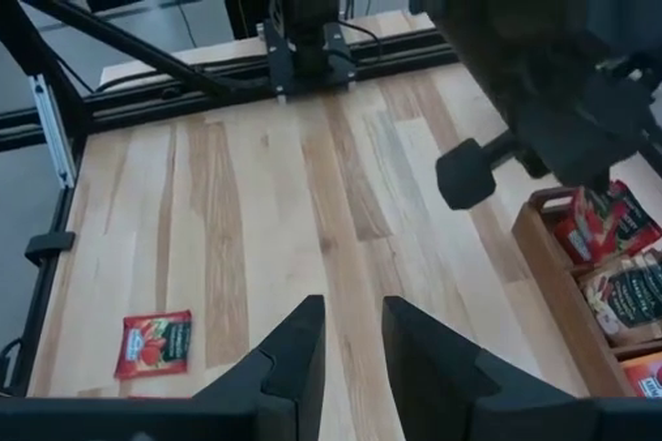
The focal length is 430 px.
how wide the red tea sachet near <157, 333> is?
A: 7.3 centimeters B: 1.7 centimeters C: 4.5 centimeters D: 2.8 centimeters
A
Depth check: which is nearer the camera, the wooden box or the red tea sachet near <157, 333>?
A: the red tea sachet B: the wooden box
B
